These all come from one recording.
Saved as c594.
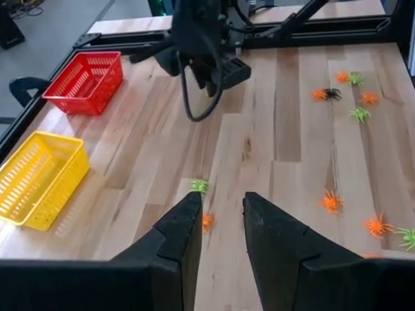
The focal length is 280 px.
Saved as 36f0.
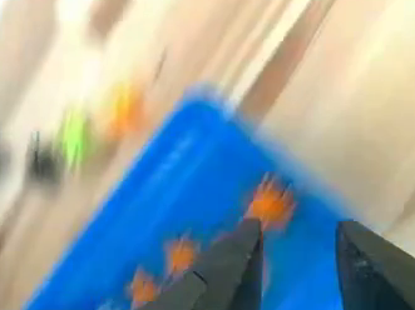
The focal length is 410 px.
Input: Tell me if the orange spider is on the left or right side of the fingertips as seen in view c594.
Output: right
